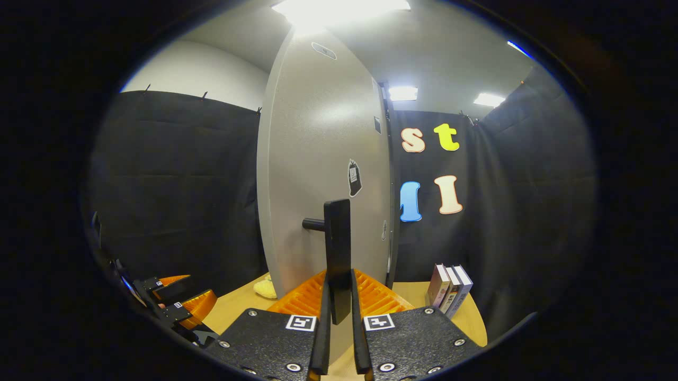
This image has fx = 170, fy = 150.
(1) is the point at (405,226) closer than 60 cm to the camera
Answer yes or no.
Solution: yes
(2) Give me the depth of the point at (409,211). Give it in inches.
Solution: I'd say 13 in.
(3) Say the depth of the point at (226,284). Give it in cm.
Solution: That's 35 cm.
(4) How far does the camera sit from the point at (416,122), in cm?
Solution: I'd estimate 36 cm.
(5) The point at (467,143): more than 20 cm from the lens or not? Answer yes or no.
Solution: yes
